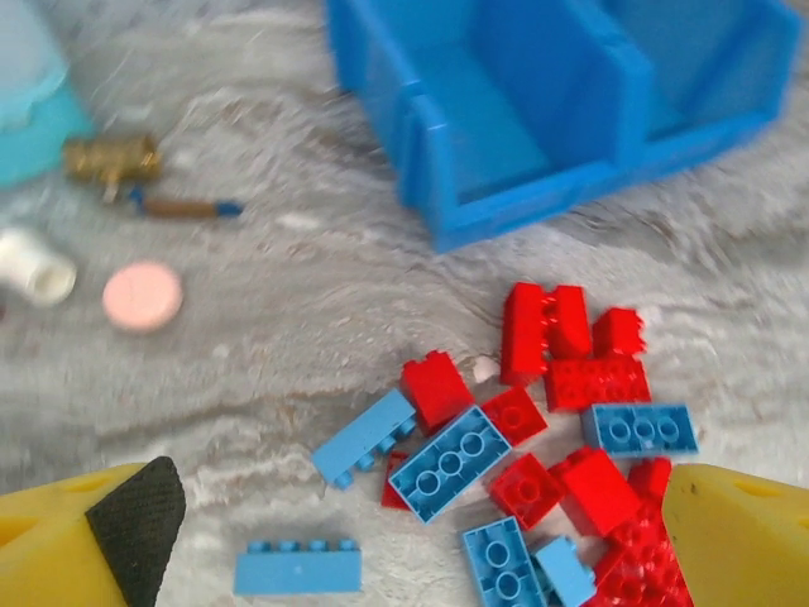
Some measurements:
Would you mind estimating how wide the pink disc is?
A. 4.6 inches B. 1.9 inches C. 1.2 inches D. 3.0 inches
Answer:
B
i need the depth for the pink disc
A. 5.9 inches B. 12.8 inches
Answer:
B
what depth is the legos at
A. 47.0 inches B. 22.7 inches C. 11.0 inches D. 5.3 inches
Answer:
C
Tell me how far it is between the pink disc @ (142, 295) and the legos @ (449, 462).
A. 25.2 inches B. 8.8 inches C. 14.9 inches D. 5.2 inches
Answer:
B
